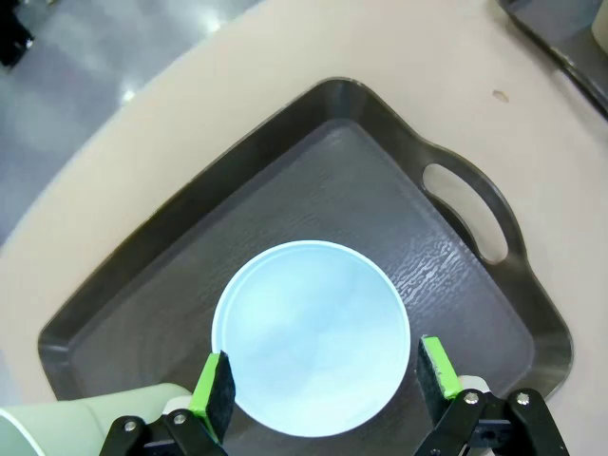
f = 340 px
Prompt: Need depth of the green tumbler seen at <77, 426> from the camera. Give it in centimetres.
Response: About 12.0 centimetres.

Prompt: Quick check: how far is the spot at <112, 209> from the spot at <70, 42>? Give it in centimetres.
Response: About 196.4 centimetres.

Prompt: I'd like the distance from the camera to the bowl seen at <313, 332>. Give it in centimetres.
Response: About 19.2 centimetres.

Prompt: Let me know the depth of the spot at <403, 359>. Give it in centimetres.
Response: About 17.4 centimetres.

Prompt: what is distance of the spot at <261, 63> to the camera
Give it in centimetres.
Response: About 28.9 centimetres.

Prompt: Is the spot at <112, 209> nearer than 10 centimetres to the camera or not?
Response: No.

